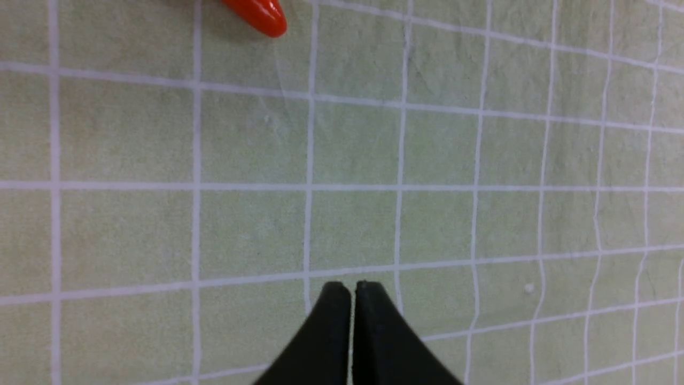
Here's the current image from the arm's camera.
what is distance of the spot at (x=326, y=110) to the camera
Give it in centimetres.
~21.4 cm
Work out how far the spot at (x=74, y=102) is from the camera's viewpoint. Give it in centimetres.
~17.1 cm
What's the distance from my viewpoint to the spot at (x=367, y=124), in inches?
~8.8 in
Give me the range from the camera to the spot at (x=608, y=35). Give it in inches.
~11.4 in
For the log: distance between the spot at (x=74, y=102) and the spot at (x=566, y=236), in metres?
~0.262 m
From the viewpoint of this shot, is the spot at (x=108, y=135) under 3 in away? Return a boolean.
False
